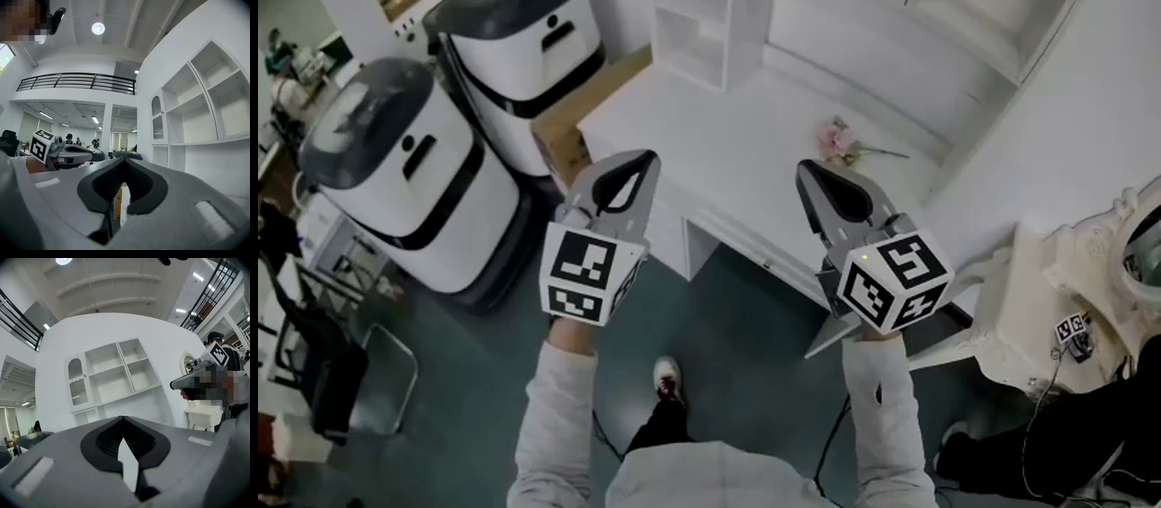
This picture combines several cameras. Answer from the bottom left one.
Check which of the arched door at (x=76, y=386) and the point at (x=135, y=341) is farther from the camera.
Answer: the point at (x=135, y=341)
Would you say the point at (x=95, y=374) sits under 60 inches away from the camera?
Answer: yep
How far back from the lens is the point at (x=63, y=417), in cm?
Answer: ~81.5 centimeters
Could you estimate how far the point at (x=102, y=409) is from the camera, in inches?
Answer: ~31.3 inches
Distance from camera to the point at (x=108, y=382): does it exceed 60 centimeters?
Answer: yep
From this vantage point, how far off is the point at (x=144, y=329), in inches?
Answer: ~45.4 inches
